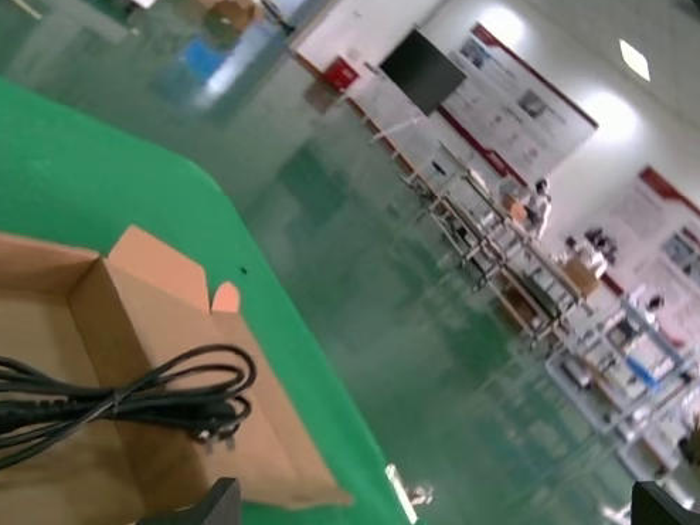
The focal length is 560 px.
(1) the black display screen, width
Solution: about 812 millimeters
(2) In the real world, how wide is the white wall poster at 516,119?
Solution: about 1452 millimeters
